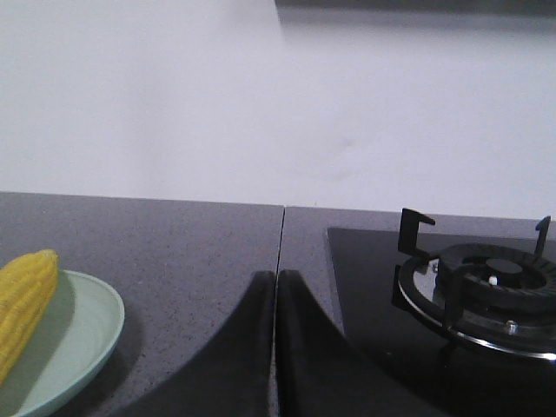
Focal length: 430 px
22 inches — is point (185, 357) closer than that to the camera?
yes
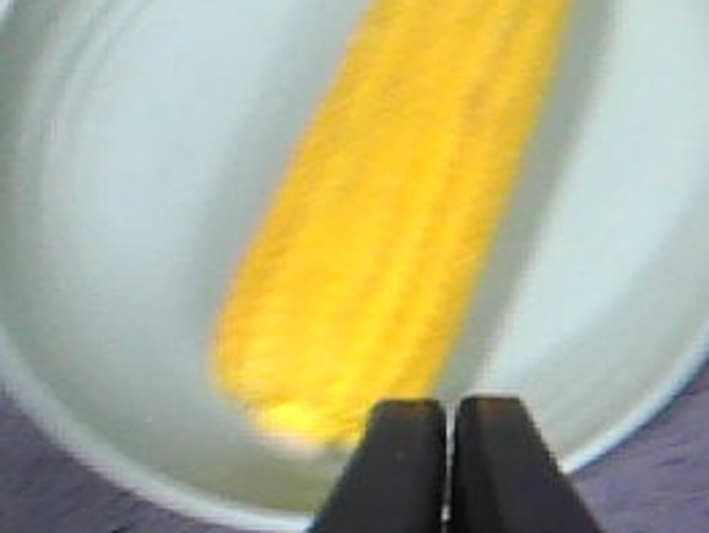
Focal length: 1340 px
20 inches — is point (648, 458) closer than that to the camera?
yes
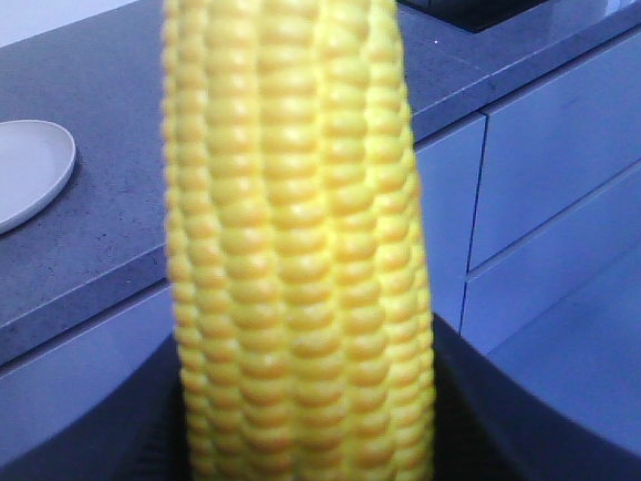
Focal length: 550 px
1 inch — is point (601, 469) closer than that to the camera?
no
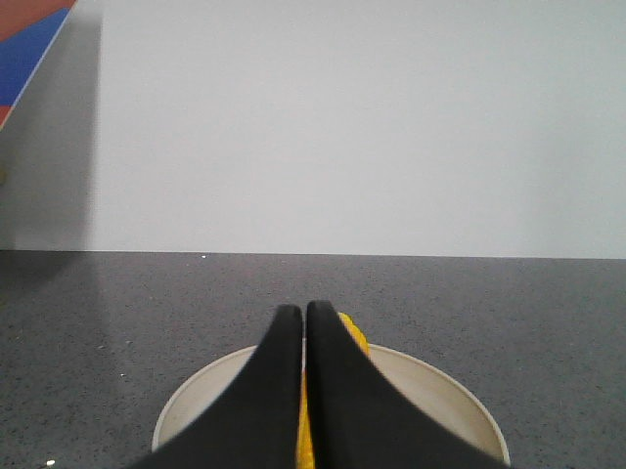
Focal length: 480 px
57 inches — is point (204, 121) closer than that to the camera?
yes
